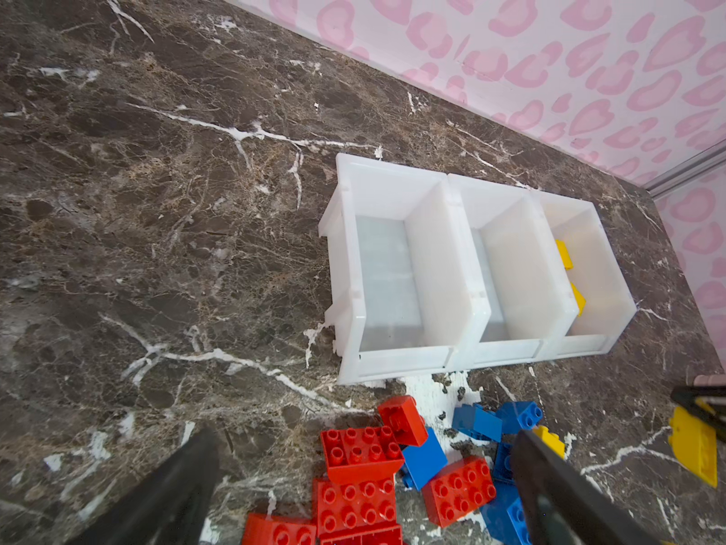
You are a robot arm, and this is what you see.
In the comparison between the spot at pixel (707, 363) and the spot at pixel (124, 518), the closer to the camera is the spot at pixel (124, 518).
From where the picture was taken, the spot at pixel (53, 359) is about 210 mm away.
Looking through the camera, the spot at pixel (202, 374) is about 240 mm away.
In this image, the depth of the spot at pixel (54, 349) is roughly 212 mm.
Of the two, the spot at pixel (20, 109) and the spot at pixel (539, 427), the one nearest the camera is the spot at pixel (20, 109).
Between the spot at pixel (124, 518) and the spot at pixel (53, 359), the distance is 223 mm.
